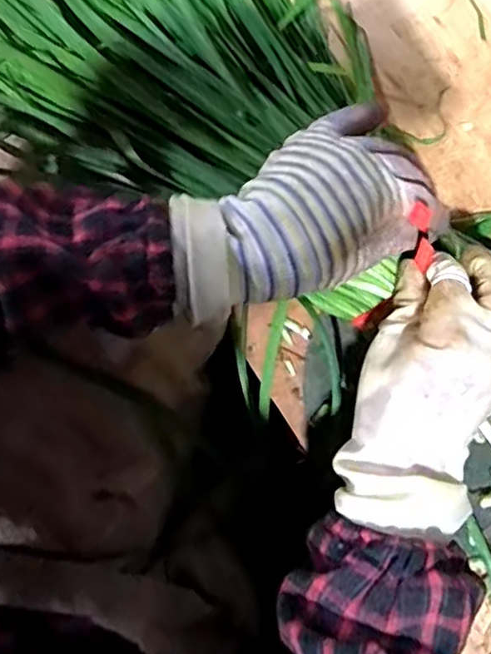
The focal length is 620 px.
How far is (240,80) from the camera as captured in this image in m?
0.415

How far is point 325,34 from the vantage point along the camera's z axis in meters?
0.443

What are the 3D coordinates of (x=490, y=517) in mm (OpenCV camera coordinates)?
(166, 122, 430)

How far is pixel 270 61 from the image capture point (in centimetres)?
42.2

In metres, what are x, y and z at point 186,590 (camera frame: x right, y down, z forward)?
(-0.033, 0.166, 0.473)

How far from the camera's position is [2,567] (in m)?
0.399

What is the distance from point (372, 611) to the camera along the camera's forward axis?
29.9cm

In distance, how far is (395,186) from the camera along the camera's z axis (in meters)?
0.323

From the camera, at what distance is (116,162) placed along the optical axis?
0.425 metres

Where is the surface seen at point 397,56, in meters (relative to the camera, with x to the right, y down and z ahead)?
(0.120, -0.215, 0.448)

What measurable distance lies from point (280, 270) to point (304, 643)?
0.164 metres

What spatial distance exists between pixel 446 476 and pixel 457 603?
0.056 meters

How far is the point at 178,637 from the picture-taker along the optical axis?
18.55 inches

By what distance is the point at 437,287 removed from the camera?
327mm

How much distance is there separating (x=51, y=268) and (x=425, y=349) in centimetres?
18.4
